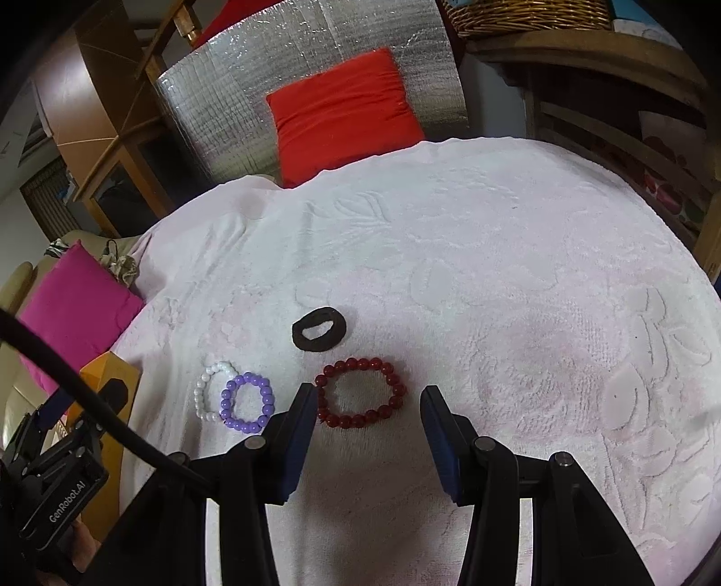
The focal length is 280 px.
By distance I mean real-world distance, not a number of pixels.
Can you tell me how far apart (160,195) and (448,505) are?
3.633 ft

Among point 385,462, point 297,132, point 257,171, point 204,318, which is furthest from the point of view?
point 257,171

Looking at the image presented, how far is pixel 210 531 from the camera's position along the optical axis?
14.6 centimetres

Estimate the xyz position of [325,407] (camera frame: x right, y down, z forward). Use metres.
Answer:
(-0.029, 0.064, 0.189)

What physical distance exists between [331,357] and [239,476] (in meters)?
0.158

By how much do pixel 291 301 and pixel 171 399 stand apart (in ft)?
0.626

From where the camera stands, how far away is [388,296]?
239 mm

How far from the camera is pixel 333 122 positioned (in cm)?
59.7

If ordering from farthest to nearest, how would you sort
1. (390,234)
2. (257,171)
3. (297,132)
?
1. (257,171)
2. (297,132)
3. (390,234)

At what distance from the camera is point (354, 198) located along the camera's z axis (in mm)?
395

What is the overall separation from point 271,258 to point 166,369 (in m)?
0.213

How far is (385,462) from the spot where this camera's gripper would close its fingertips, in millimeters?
60

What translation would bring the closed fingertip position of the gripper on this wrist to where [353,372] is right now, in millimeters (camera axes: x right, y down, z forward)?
(-10, 4, 75)

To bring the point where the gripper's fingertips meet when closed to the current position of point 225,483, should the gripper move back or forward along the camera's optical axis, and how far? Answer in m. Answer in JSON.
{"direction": "back", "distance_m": 0.072}

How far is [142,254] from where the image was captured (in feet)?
1.819

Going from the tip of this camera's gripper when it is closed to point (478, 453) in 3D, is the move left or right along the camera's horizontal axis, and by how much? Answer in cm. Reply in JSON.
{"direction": "right", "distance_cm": 3.3}

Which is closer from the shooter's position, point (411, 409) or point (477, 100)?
point (411, 409)

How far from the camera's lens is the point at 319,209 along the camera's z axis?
1.354 feet

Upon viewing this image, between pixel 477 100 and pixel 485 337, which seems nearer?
pixel 485 337

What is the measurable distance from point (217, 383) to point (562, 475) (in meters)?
0.280

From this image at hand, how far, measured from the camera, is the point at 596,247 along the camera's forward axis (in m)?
0.199

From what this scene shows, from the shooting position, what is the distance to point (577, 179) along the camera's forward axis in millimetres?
277

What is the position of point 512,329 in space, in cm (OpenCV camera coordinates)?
(11.0, 0.9, 18.6)

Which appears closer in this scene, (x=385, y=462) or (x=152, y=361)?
(x=385, y=462)

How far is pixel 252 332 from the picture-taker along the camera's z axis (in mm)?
268

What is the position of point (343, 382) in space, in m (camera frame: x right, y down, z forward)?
(-0.017, 0.048, 0.201)

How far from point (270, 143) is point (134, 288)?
2.153 ft
